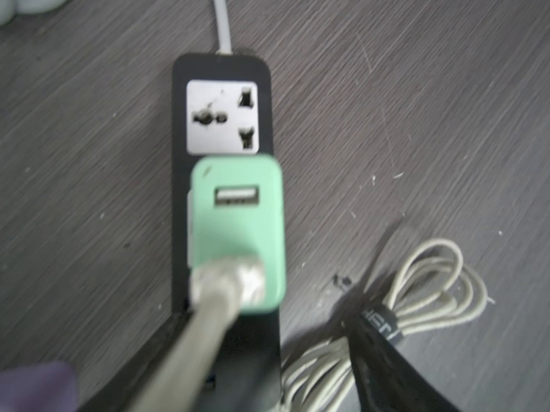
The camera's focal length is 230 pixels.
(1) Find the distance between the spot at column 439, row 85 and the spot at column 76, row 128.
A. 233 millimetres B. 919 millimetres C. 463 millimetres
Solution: A
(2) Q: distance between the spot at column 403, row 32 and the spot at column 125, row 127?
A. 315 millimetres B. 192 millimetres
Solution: B
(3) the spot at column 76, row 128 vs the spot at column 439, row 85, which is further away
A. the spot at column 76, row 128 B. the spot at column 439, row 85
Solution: B
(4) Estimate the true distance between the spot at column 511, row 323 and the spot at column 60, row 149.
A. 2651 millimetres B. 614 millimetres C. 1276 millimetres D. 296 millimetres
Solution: D
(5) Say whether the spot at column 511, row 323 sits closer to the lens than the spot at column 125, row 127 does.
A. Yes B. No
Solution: B
